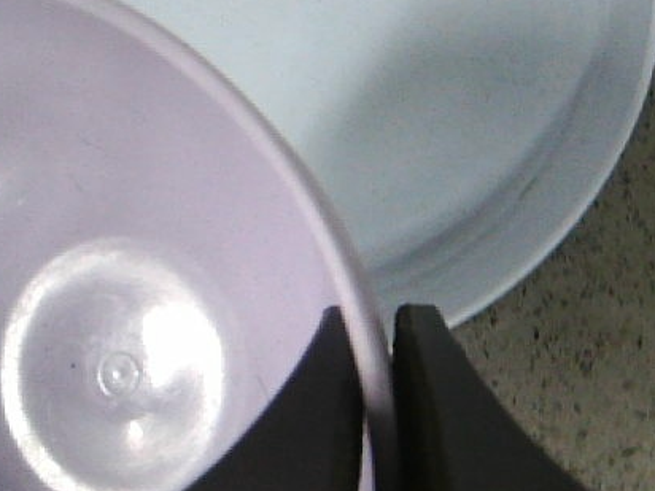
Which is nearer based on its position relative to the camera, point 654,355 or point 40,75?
point 40,75

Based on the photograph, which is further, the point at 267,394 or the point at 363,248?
the point at 363,248

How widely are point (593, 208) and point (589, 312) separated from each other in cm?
3.0

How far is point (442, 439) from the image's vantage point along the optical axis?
0.267 ft

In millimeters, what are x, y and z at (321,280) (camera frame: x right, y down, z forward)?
(-1, 5, 126)

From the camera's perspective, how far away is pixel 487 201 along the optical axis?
0.749 feet

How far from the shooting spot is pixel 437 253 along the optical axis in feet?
0.758

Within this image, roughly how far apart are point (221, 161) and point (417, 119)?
11.9cm

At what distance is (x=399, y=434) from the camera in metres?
0.097

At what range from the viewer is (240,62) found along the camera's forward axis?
0.876ft

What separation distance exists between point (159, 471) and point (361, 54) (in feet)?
0.471

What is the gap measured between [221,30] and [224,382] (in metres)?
0.153

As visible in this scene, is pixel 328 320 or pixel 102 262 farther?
pixel 102 262

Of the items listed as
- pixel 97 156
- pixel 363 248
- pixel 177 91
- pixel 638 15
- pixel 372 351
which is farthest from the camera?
pixel 363 248

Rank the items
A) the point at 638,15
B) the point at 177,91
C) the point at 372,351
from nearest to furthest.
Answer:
the point at 372,351
the point at 177,91
the point at 638,15

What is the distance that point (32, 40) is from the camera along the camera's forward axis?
0.411 ft

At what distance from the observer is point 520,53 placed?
0.760ft

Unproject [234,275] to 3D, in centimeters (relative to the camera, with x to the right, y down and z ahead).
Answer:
(-1.8, 0.6, 15.2)

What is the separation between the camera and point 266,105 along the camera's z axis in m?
0.262

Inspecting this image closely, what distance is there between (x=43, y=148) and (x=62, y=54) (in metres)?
0.029

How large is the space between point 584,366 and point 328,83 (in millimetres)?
118

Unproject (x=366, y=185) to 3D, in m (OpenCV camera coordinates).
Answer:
(0.012, -0.019, 0.247)

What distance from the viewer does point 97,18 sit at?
113mm
